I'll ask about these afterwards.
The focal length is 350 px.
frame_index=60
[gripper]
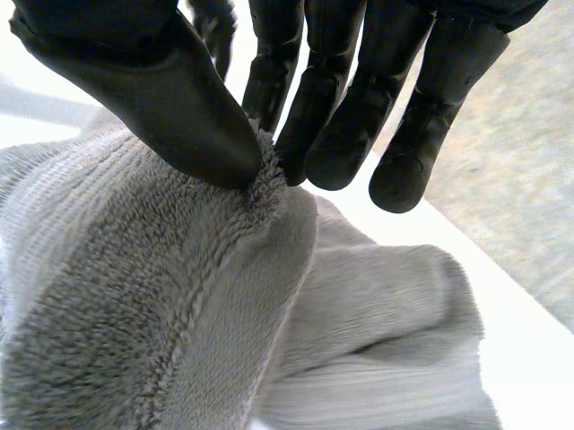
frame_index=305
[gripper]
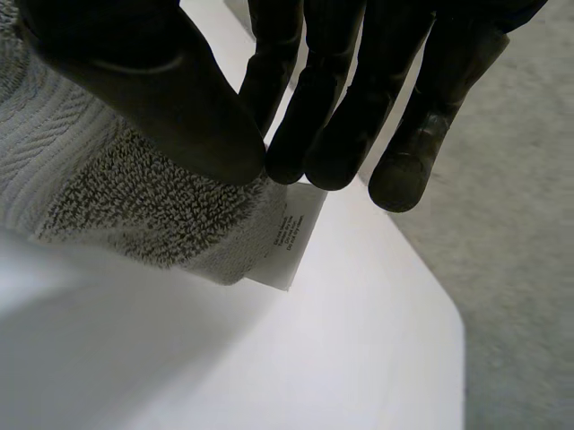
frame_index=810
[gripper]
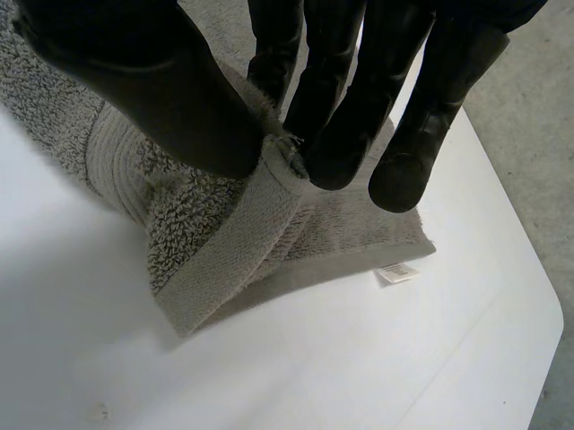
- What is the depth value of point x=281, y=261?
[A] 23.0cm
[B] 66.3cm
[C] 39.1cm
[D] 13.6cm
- A
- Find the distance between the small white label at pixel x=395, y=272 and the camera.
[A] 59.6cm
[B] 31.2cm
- B
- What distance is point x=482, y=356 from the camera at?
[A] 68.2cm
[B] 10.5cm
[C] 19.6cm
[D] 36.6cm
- D
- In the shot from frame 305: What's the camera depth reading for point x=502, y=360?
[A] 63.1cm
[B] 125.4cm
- A
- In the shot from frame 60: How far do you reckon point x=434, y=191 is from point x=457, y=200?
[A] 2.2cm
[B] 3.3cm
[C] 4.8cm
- C
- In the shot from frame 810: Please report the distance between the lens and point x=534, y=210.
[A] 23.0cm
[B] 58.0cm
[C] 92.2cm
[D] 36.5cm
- B
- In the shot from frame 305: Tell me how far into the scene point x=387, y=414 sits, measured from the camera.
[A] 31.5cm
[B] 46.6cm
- A
